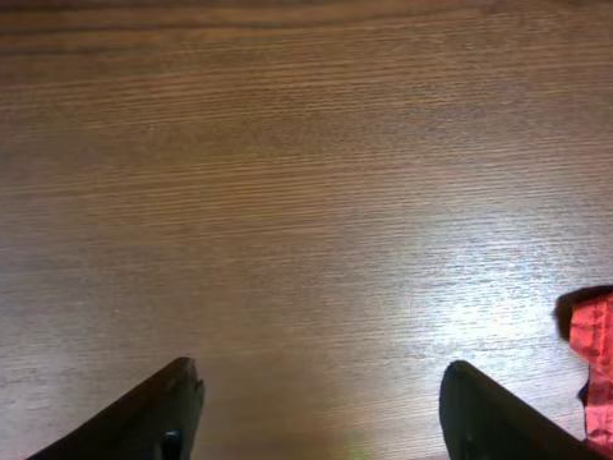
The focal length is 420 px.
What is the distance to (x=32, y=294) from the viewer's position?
239 mm

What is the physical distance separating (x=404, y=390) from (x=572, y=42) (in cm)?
22.1

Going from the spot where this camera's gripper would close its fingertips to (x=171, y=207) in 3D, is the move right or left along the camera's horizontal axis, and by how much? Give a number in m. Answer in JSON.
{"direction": "left", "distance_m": 0.075}

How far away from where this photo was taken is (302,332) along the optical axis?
0.824 feet

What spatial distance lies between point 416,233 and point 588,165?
0.102 meters

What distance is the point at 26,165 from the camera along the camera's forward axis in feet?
0.712

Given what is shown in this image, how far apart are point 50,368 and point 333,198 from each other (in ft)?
0.653

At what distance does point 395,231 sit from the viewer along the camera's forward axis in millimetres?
233

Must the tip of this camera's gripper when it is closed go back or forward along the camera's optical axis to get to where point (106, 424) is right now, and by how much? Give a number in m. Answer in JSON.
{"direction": "back", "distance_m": 0.032}

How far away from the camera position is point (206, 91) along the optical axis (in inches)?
8.20

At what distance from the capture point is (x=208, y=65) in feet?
0.672

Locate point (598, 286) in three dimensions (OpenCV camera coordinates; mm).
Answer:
(180, 35, 248)

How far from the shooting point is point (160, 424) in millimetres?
74

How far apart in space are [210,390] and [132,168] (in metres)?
0.143

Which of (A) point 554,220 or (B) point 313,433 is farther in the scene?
(B) point 313,433

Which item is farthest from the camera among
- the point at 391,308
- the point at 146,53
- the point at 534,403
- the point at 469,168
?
the point at 534,403

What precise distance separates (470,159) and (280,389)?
18.0 cm

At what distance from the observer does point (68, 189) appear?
0.221 m

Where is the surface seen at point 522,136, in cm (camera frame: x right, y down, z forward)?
(11.7, -5.1, 21.9)

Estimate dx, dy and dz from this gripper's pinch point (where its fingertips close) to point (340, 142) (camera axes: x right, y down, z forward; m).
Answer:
(0.015, -0.081, 0.123)

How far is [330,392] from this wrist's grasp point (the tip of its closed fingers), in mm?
184

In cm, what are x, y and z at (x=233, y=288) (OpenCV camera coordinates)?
(-4.2, 3.4, 24.1)

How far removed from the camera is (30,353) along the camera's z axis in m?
0.250

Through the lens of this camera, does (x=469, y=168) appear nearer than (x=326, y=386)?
Yes

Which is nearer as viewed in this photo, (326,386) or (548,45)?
(548,45)

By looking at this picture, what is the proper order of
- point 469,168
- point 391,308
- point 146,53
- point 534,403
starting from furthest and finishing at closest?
point 534,403 → point 391,308 → point 469,168 → point 146,53

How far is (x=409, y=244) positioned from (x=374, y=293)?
0.116 feet
